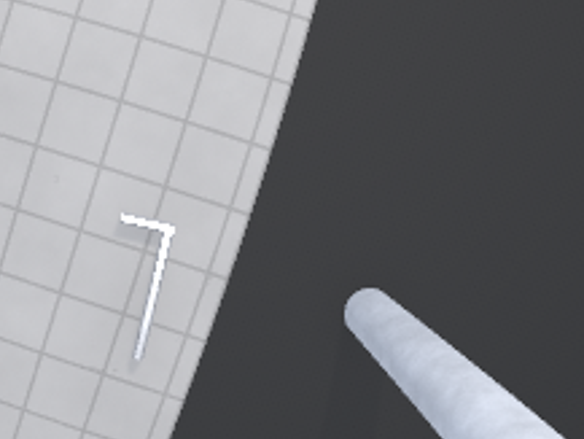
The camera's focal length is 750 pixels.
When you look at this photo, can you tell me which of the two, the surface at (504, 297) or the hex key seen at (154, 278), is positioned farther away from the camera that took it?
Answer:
The surface at (504, 297).
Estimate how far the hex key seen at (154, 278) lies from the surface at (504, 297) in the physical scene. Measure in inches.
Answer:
44.4 inches.
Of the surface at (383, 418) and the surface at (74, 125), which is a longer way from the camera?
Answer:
The surface at (383, 418).
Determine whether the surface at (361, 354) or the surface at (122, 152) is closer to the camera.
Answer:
The surface at (122, 152).
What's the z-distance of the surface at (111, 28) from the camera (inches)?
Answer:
15.4 inches.
